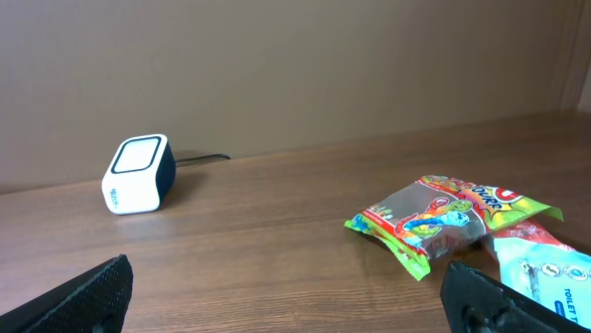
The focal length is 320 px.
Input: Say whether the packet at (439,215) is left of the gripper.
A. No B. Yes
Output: A
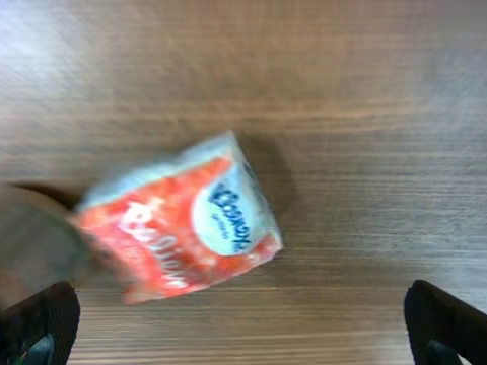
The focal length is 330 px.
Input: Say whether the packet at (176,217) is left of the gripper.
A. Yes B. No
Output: A
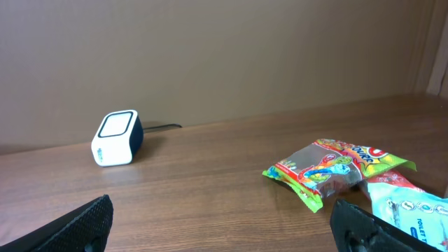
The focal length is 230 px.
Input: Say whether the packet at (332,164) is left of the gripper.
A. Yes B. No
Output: B
